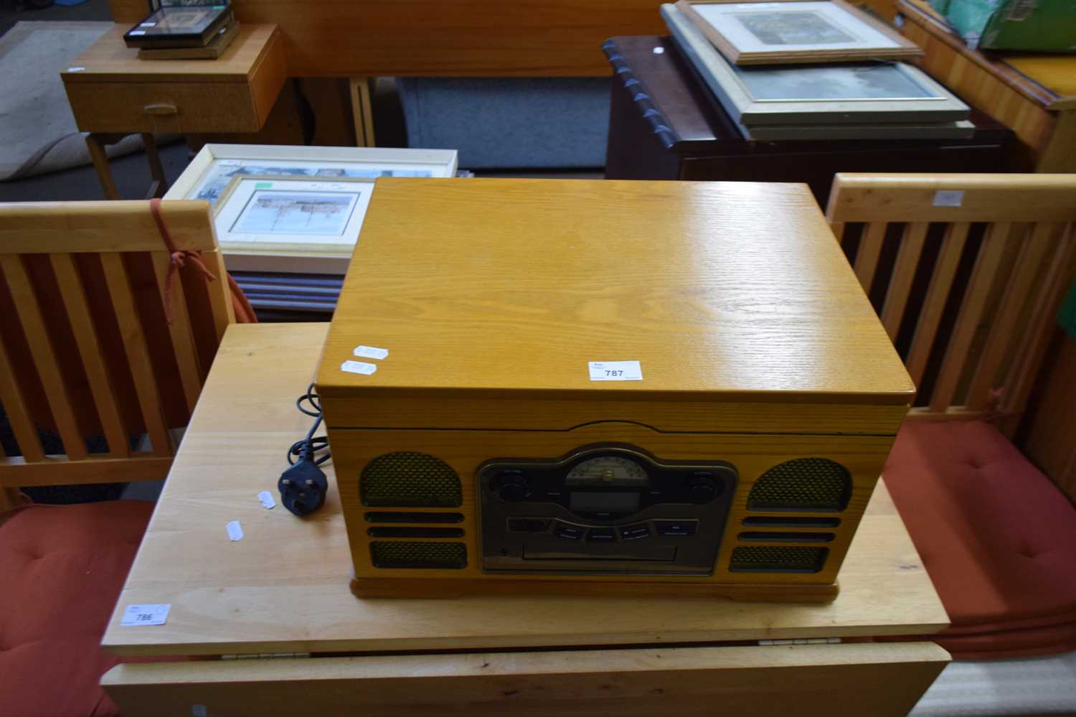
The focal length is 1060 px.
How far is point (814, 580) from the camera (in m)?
0.931
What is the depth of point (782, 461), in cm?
83.7
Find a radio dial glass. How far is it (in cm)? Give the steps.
Position in the image: (608, 471)
Opposite edges: (568, 473), (645, 471)
Size in pixels = √((645 - 568)² + (473 - 471)²) = 77 px
True size ≈ 6.2 cm
Distance = focal length · true size / size in pixels = 1060 · 6.2 / 77 = 85.4 cm
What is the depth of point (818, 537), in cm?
90.0
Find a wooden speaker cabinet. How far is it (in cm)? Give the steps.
Position in the image: (617, 437)
Opposite edges: (316, 381), (910, 398)
Size in pixels = √((910 - 316)² + (398 - 381)²) = 594 px
True size ≈ 48.2 cm
Distance = focal length · true size / size in pixels = 1060 · 48.2 / 594 = 86.0 cm
